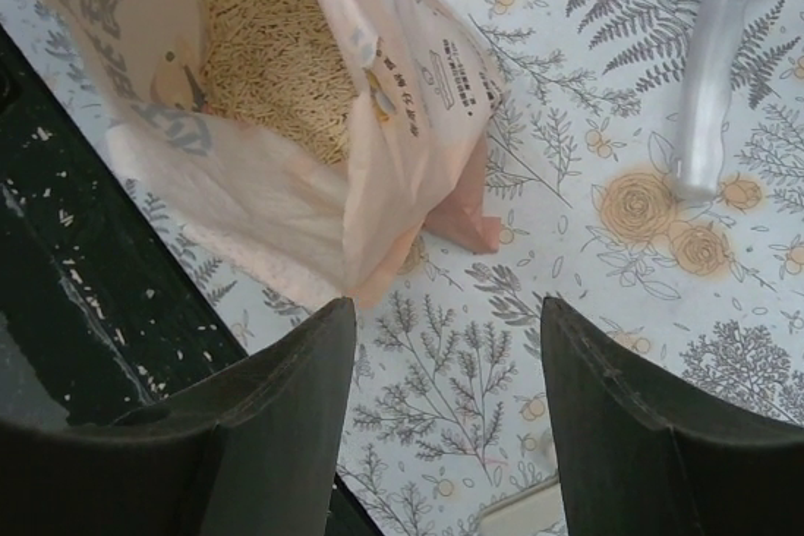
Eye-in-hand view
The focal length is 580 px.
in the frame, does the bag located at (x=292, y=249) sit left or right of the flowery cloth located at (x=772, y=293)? Left.
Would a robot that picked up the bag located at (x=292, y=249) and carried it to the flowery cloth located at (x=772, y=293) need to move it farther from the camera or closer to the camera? Farther.
